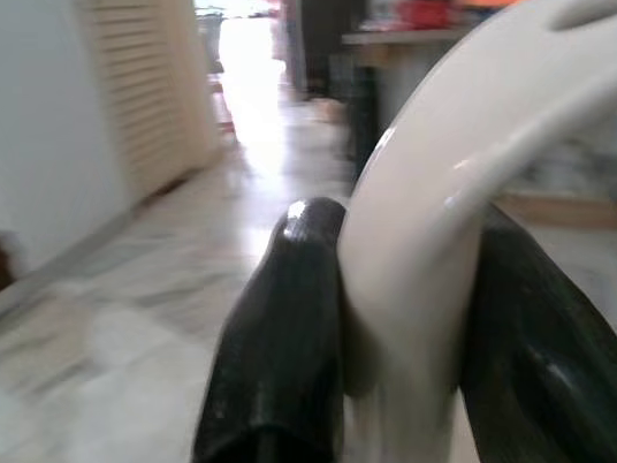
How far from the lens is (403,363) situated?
6.9 centimetres

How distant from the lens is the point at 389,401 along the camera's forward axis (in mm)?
74

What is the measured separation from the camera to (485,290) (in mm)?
64

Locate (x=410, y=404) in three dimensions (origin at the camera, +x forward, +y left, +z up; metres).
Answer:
(0.075, -0.016, -0.028)

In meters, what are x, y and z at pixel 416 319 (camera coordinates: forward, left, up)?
(0.064, -0.015, -0.012)

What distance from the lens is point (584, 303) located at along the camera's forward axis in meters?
0.061

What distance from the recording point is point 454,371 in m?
0.072

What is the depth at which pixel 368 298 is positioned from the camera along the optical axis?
6.4cm

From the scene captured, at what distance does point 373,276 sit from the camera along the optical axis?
0.062 metres

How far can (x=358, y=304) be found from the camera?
6.5 centimetres

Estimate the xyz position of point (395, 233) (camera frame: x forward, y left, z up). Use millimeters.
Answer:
(59, -11, 0)

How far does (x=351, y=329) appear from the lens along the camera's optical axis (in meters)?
0.068
